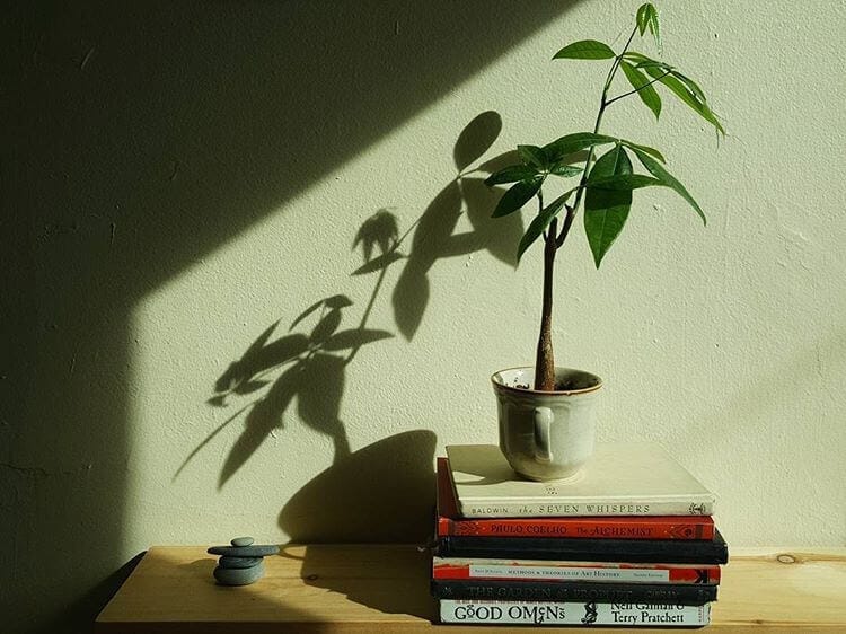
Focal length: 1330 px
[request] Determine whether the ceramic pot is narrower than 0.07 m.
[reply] No
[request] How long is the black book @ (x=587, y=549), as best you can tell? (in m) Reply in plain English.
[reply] It measures roughly 0.210 m.
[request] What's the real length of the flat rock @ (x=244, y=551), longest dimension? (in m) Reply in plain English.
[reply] About 0.056 m, I think.
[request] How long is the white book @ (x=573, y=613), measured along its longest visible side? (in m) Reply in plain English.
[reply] Somewhere around 0.197 m.
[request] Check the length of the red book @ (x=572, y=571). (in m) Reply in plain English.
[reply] It's about 0.209 m long.
